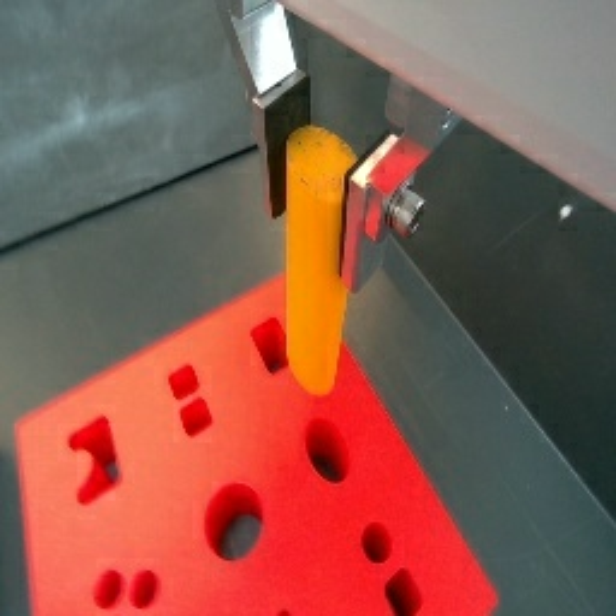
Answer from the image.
Between the surface at (439, 275) and the surface at (499, 220), the one closer to the camera is the surface at (499, 220).
A string stretched from the surface at (593, 374) to the surface at (499, 220) would measure 0.113 meters.
The distance between the camera and the surface at (345, 227) comes out to 0.132 meters.
Relative to the camera, the surface at (593, 374) sits at a depth of 0.277 meters.
